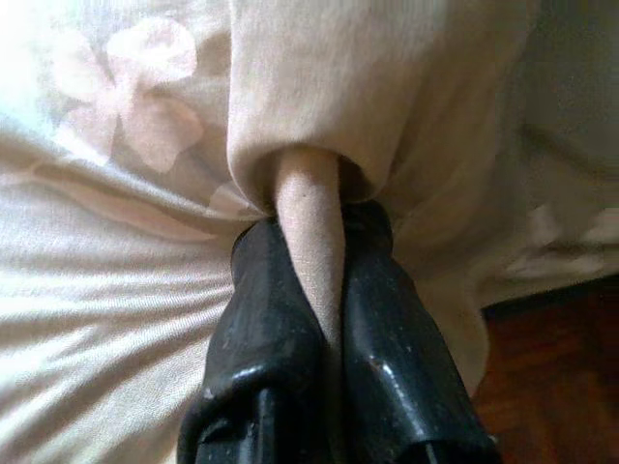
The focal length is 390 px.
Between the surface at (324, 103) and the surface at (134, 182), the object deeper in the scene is the surface at (134, 182).
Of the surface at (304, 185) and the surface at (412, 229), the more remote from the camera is the surface at (412, 229).
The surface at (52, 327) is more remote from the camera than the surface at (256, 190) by 30 mm.
